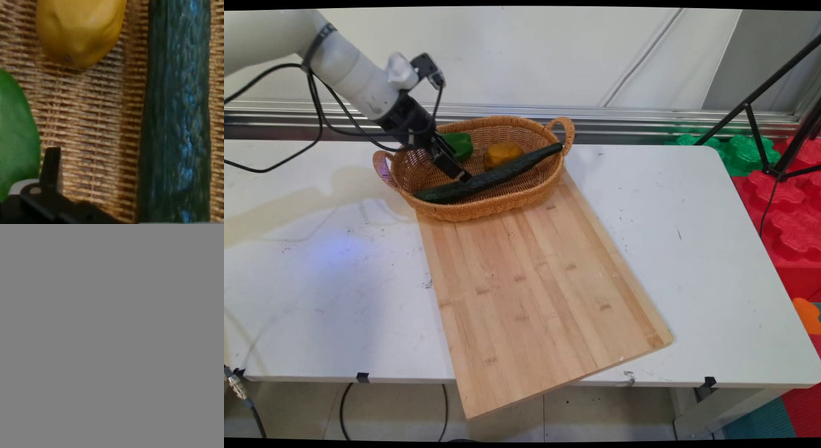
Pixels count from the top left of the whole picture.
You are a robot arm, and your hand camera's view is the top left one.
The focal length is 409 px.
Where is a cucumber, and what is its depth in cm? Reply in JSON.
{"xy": [178, 74], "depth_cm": 22.7}
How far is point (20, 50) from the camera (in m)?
0.281
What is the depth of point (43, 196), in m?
0.123
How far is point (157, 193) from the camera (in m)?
0.217
